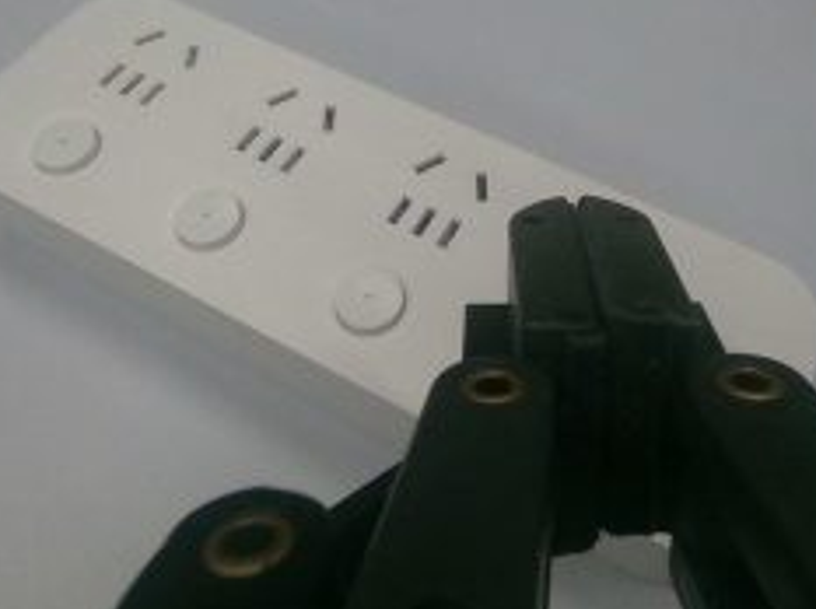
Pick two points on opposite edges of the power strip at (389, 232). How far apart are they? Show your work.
True size ≈ 7.2 cm
Edge pixels: (316, 402), (440, 115)
Apparent size = √((440 − 316)² + (402 − 115)²) = 313 px
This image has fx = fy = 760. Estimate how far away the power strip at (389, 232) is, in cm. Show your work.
Depth = focal length × true size / apparent size = 760 × 7.2 / 313 = 17.5 cm
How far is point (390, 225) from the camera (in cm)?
16.8
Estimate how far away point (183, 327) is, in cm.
18.3
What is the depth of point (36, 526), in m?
0.16
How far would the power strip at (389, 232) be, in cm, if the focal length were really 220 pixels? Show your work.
Depth = focal length × true size / apparent size = 220 × 7.2 / 313 = 5.1 cm
